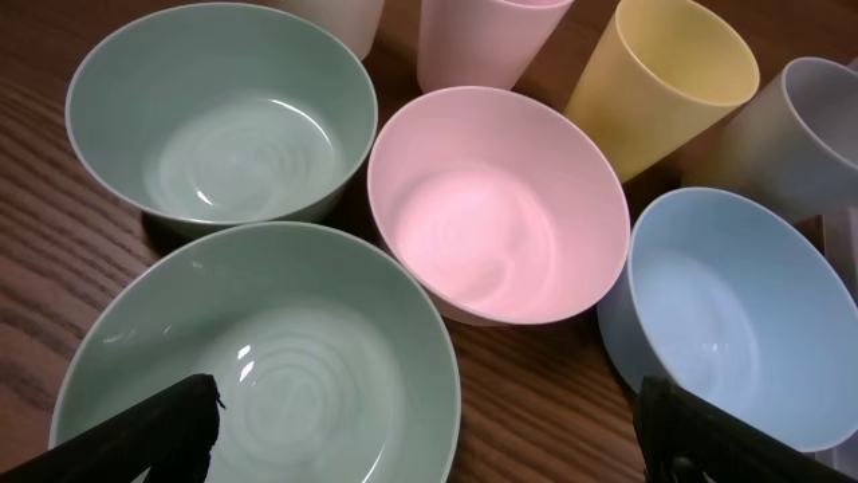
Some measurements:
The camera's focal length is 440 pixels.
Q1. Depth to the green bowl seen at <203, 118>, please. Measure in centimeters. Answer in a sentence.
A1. The estimated depth of the green bowl seen at <203, 118> from the camera is 22.9 cm.

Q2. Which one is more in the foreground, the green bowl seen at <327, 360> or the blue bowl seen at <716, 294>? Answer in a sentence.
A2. Of the blue bowl seen at <716, 294> and the green bowl seen at <327, 360>, the one nearer the lens is the green bowl.

